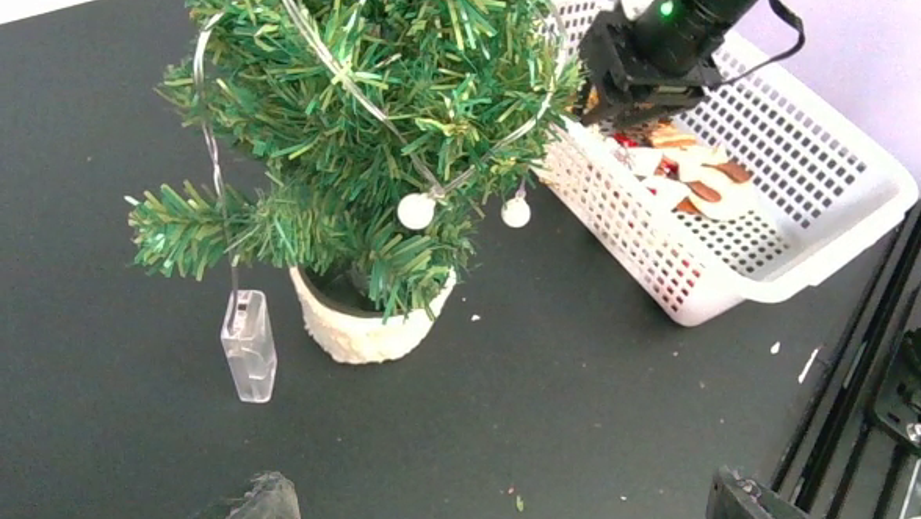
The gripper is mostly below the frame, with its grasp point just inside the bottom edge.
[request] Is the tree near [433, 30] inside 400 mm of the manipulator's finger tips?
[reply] Yes.
